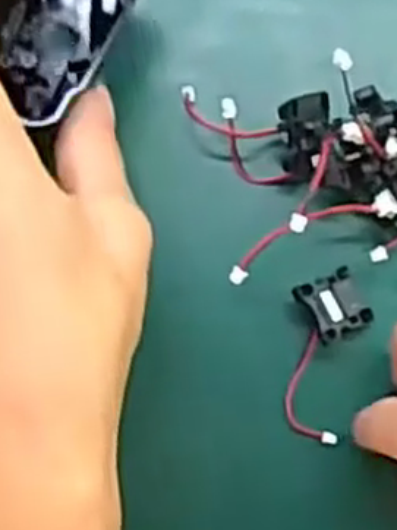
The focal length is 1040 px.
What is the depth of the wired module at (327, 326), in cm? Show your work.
Endpoints: (338, 268), (323, 446)
Actual span ≈ 5.8 cm
Span in pixels = √((338 − 323)² + (446 − 268)²) = 179 px
Distance from the camera = focal length × actual span / span in pixels = 1040 × 5.8 / 179 = 33.7 cm
